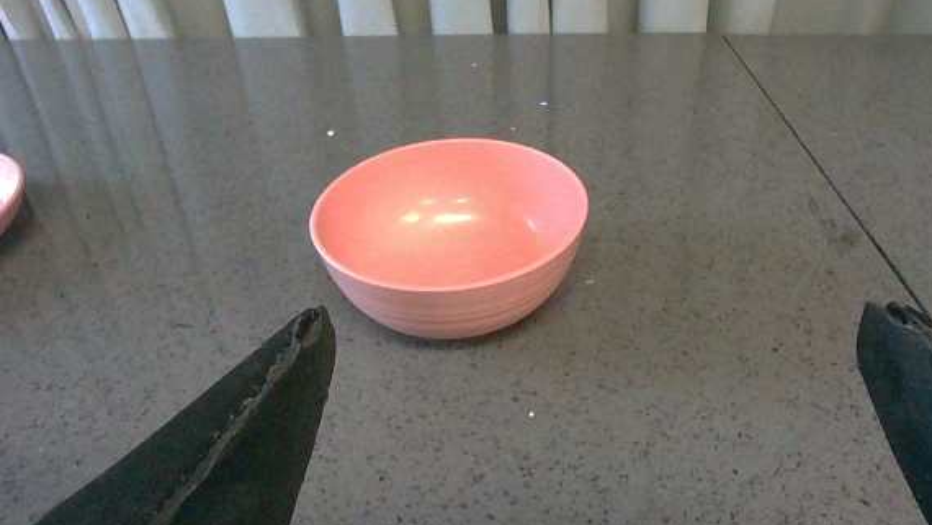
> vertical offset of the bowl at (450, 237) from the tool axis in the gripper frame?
down by 15.1 centimeters
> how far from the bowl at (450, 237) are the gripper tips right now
about 28.2 centimeters
